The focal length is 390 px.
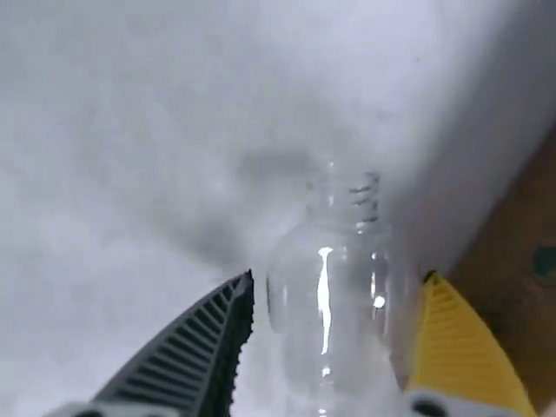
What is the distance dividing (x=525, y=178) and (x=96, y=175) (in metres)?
0.14

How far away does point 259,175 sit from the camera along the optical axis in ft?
0.41

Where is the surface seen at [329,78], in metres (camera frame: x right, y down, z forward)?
(0.015, -0.039, 0.118)

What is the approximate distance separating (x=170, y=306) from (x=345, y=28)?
0.11 metres

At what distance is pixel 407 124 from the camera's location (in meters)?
0.12

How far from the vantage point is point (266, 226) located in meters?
0.13

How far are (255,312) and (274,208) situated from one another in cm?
3.7

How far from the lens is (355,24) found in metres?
0.11

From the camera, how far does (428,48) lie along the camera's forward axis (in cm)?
11.7

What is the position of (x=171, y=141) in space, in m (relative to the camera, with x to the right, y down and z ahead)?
(-0.033, -0.021, 0.120)

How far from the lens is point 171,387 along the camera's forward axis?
0.271 ft

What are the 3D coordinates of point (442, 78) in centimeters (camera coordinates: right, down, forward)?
(5.0, -4.0, 12.0)

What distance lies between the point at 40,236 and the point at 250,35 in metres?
0.09

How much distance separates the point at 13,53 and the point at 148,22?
1.54 inches

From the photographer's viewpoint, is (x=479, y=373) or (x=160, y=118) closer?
(x=479, y=373)

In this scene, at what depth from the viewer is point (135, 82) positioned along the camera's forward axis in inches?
4.50

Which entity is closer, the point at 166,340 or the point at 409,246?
the point at 166,340

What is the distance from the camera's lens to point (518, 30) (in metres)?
0.12

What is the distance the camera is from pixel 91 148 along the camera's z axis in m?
0.12

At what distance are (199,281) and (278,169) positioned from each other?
0.157 feet
